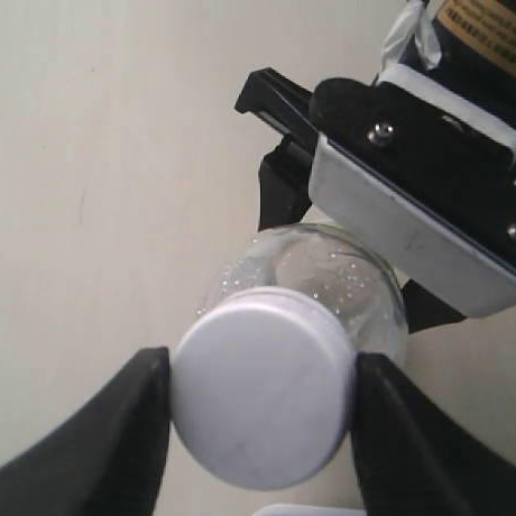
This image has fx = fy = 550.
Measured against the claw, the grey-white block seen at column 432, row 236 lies right.
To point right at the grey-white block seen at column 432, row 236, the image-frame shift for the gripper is up.
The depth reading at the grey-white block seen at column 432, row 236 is 15.3 cm.
